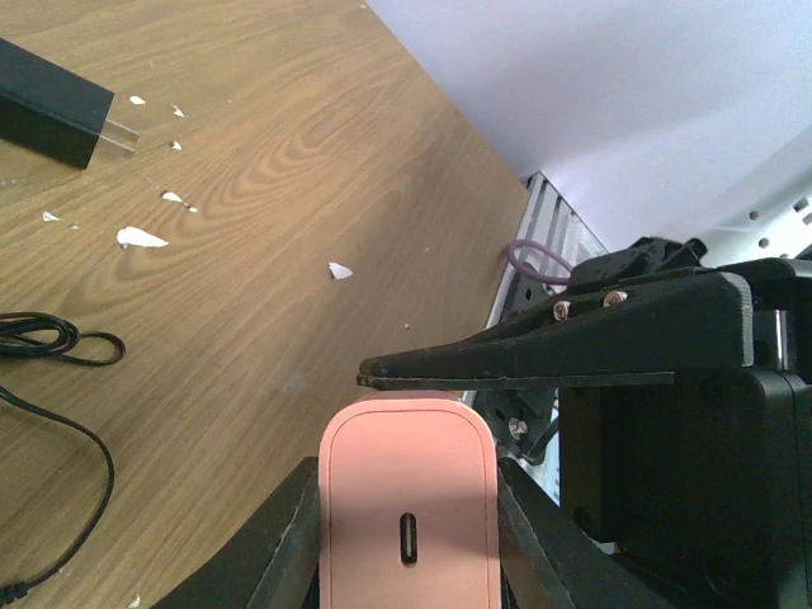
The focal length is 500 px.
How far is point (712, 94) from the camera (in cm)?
52.7
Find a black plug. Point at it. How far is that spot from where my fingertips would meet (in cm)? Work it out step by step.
Where the fingertips would meet: at (408, 488), depth: about 9.5 cm
Black plug: at (55, 111), depth: about 21.2 cm
Forward = object depth - fingertip depth = 21.2 - 9.5 = 11.7 cm
Right of the fingertips: about -15.1 cm
Down from the fingertips: about -12.0 cm
Straight-line distance = sqrt(forward^2 + right^2 + down^2) = sqrt(11.7^2 + (-15.1)^2 + (-12.0)^2) = 22.6 cm
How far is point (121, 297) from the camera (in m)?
0.223
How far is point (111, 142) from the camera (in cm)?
25.3
